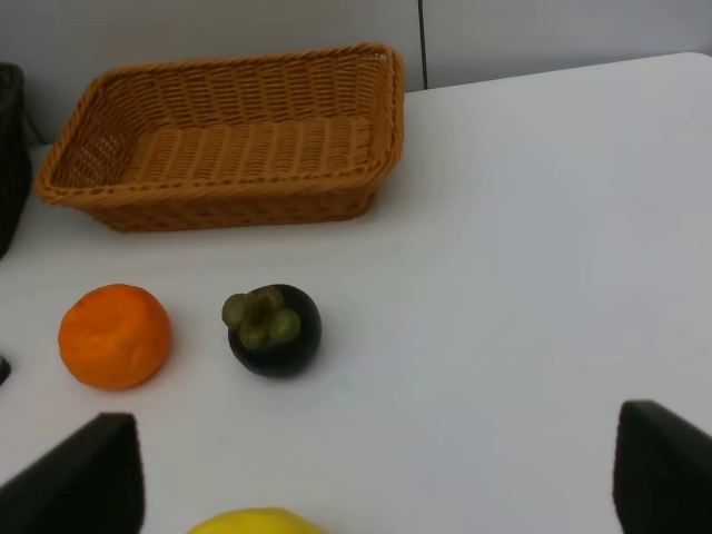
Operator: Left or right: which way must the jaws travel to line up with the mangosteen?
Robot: left
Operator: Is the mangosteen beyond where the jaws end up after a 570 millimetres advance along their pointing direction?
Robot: nope
